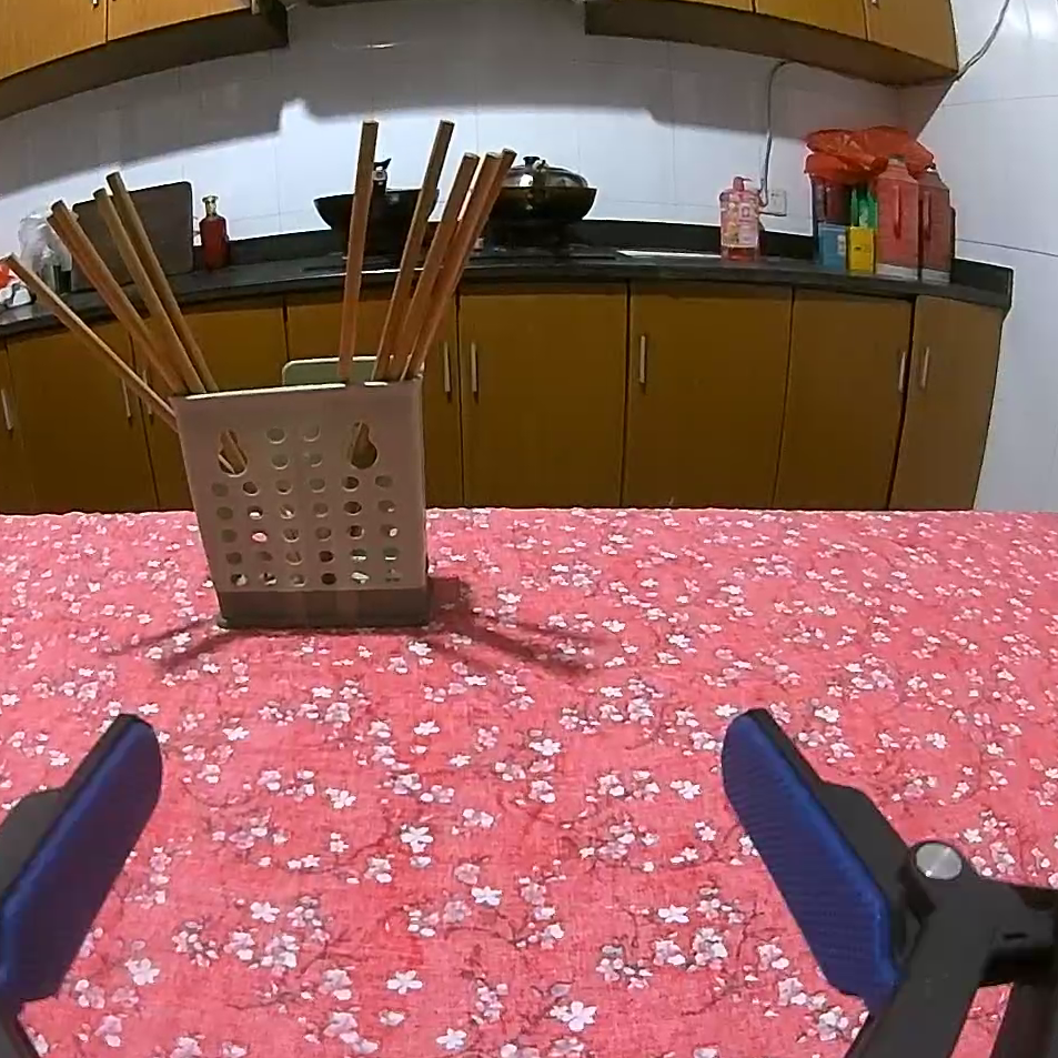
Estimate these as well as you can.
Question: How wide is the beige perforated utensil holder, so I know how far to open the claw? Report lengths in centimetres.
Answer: 12.8 centimeters

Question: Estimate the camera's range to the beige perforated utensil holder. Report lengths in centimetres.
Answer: 36.8 centimeters

